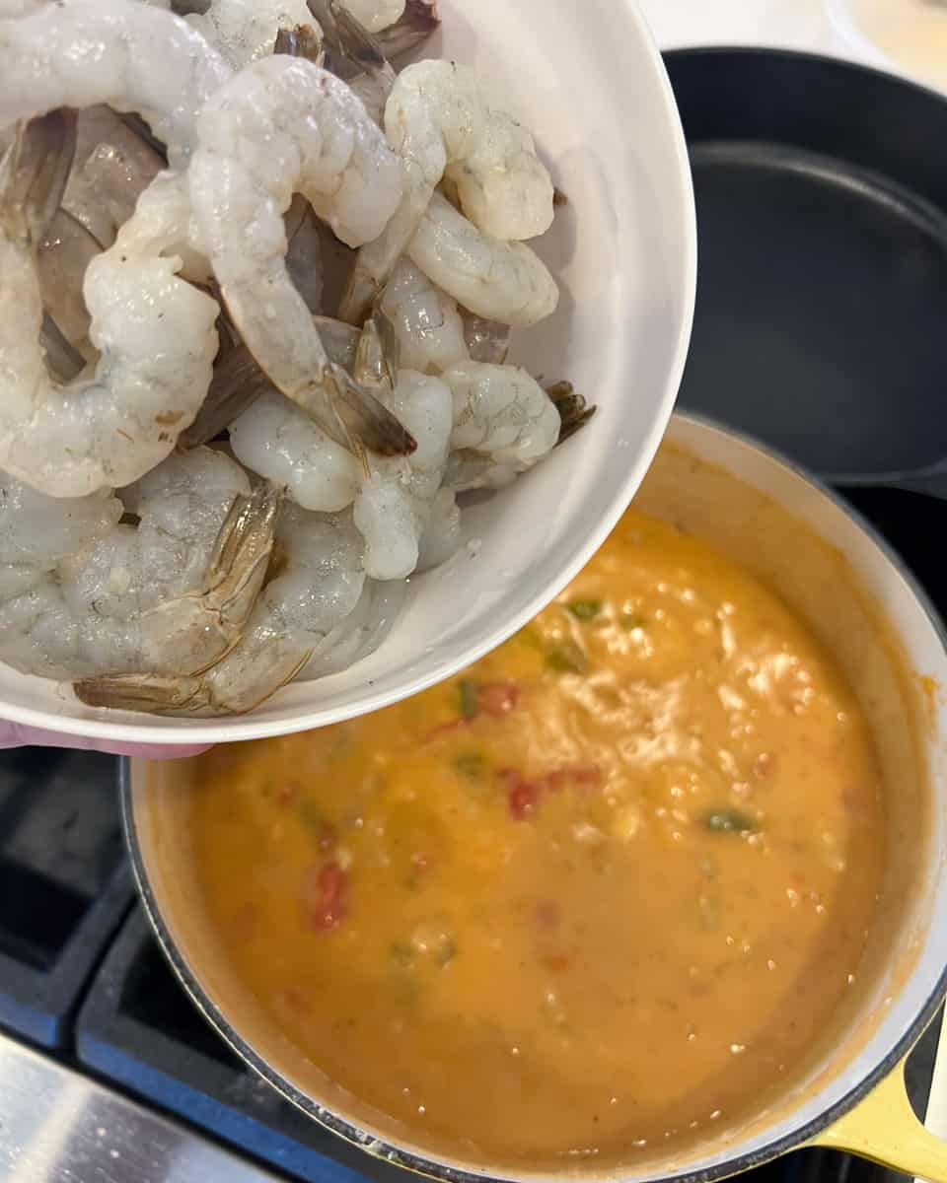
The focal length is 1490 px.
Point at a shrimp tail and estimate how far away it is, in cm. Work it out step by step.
Position in the image: (188, 690)
Opposite edges: (79, 699), (302, 668)
Size in pixels = √((302 − 79)² + (699 − 668)²) = 225 px
Actual size ≈ 4.6 cm
Depth = focal length × actual size / size in pixels = 1490 × 4.6 / 225 = 30.5 cm
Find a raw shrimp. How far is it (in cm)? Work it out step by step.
Position in the image: (249, 230)
Opposite edges: (266, 59), (333, 439)
Size in pixels = √((333 − 266)² + (439 − 59)²) = 386 px
Actual size ≈ 7.2 cm
Depth = focal length × actual size / size in pixels = 1490 × 7.2 / 386 = 27.8 cm
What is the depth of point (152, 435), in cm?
28.4
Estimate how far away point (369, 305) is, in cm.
31.3
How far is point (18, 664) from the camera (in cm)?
30.9
